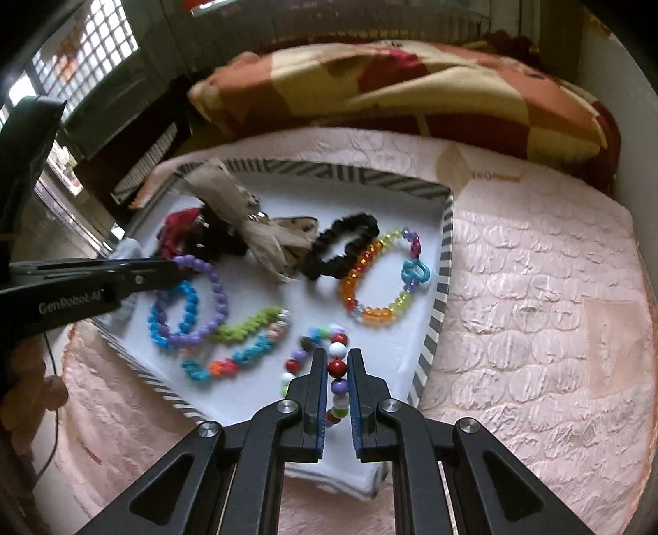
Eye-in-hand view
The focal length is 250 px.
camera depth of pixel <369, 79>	8.3 inches
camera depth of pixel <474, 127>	8.4 inches
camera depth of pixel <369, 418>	2.9 inches
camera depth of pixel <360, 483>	4.8 inches
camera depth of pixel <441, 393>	5.8 inches
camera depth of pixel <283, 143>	10.1 inches
